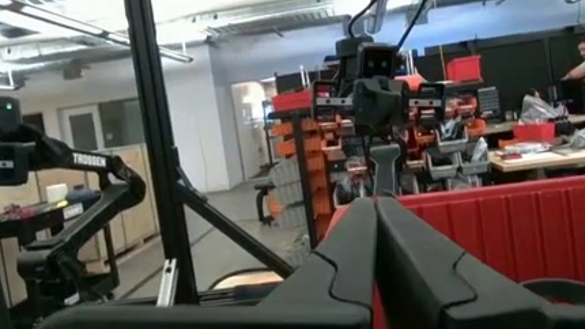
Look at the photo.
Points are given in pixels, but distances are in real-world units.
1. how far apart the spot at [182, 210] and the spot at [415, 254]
751 mm
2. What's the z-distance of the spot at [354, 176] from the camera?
2455 mm
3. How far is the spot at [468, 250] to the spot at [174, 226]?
495 mm
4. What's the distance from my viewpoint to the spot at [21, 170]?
686 mm
